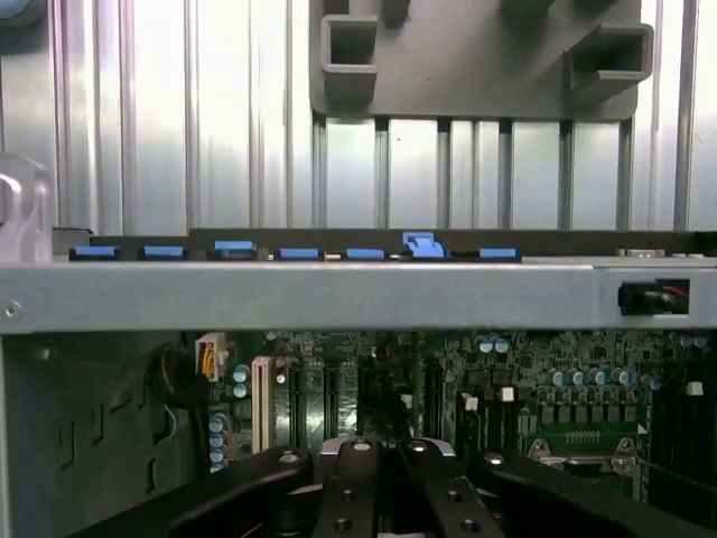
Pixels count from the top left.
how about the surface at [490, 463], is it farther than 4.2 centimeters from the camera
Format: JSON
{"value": true}

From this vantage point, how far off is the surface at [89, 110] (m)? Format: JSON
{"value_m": 0.27}

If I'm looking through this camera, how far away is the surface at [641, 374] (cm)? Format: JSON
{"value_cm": 27}

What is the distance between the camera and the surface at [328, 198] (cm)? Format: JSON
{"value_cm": 28}

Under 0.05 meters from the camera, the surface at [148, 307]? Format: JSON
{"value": false}

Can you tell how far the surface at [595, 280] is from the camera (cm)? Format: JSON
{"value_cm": 11}

